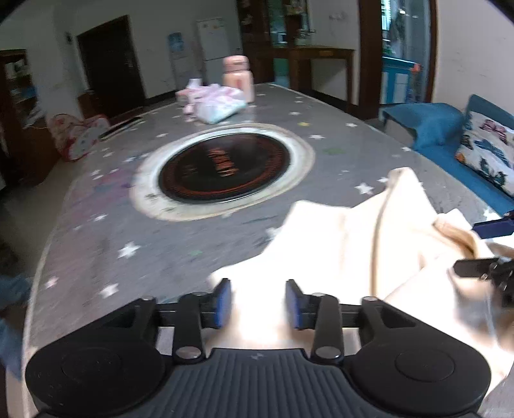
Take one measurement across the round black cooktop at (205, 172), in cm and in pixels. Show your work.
Physical size ≈ 22.9 cm
Endpoints: (159, 183), (289, 153)
Size in pixels = sqrt((289 - 159)^2 + (183 - 153)^2) = 133 px
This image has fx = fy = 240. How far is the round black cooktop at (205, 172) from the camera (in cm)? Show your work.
Depth = focal length * physical size / size in pixels = 240 * 22.9 / 133 = 41.3 cm
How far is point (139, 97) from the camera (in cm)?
366.1
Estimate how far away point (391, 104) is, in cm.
251.6
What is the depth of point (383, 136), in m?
0.430
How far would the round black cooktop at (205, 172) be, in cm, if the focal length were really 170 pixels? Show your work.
Depth = focal length * physical size / size in pixels = 170 * 22.9 / 133 = 29.3 cm
